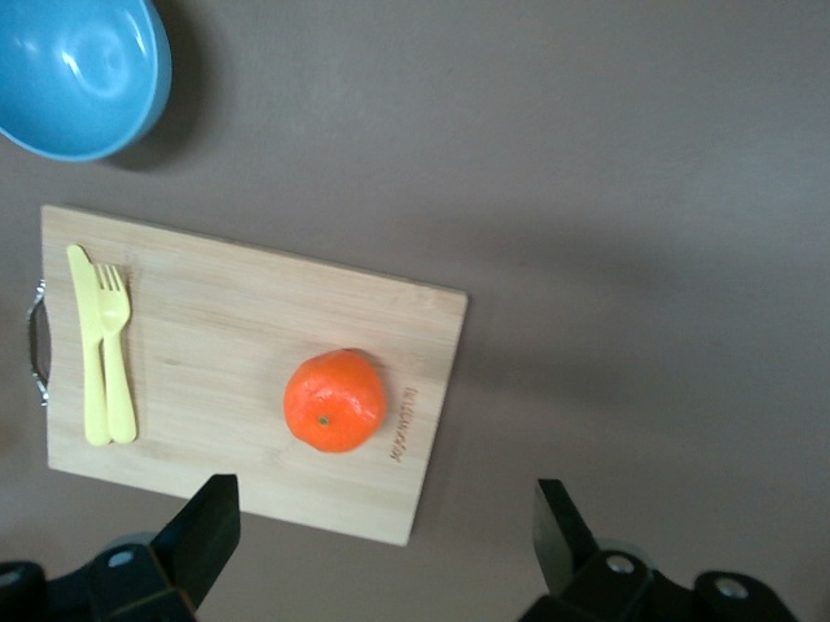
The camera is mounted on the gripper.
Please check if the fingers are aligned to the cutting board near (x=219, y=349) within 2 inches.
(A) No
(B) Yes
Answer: A
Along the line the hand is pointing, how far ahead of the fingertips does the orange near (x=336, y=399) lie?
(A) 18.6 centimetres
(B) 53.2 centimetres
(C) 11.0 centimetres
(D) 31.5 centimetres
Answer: A
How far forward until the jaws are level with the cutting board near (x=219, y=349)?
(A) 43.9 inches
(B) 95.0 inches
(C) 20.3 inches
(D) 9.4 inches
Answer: D
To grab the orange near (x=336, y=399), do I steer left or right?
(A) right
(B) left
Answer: B
